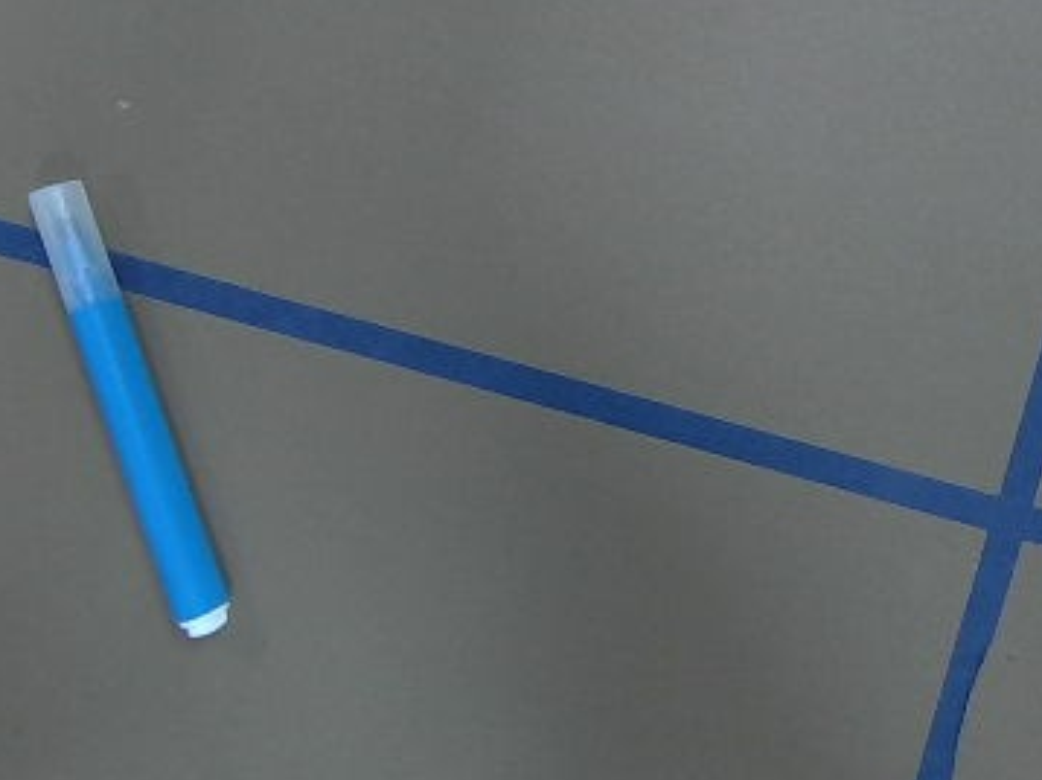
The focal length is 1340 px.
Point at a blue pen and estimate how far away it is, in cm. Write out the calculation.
Pixel: (170, 519)
Endpoints: (52, 187), (211, 634)
Apparent size = √((211 − 52)² + (634 − 187)²) = 474 px
Real size ≈ 13.3 cm
Depth = focal length × real size ÷ apparent size = 1340 × 13.3 ÷ 474 = 37.6 cm
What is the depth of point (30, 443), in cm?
38.9
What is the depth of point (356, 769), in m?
0.389
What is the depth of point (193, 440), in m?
0.388
